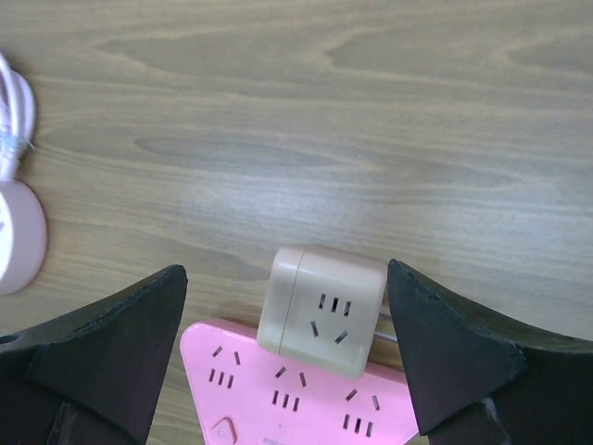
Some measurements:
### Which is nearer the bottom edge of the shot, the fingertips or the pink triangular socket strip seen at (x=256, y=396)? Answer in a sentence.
The pink triangular socket strip seen at (x=256, y=396) is nearer the bottom of the shot than the fingertips.

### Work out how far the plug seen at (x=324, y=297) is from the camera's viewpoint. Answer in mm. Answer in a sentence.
The camera is 180 mm from the plug seen at (x=324, y=297).

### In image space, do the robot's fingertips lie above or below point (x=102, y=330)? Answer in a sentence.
In the image, the robot's fingertips are above point (x=102, y=330).

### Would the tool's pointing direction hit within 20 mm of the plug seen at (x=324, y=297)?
no

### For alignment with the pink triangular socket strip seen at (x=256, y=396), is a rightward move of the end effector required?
no

